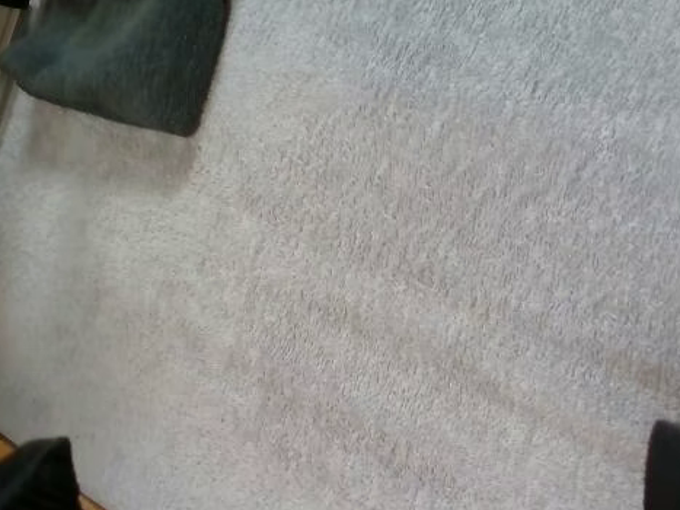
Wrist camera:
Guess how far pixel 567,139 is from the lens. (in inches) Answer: 14.7 in.
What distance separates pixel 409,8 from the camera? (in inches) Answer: 16.8 in.
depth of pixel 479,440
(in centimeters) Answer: 36.8 cm.
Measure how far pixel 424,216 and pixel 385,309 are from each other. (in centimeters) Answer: 4.6 cm.
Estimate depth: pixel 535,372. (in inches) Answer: 14.2 in.
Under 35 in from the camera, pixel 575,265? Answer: Yes.
